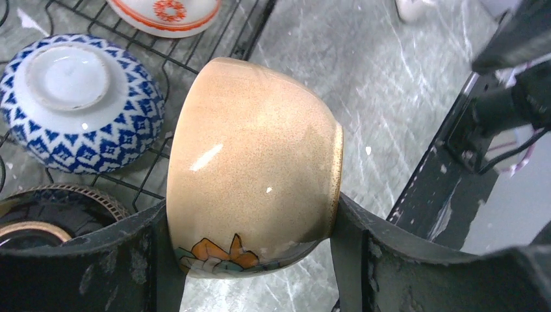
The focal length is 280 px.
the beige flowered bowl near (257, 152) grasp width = 67 mm
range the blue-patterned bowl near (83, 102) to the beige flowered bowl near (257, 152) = 156 mm
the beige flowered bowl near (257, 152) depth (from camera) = 101 mm
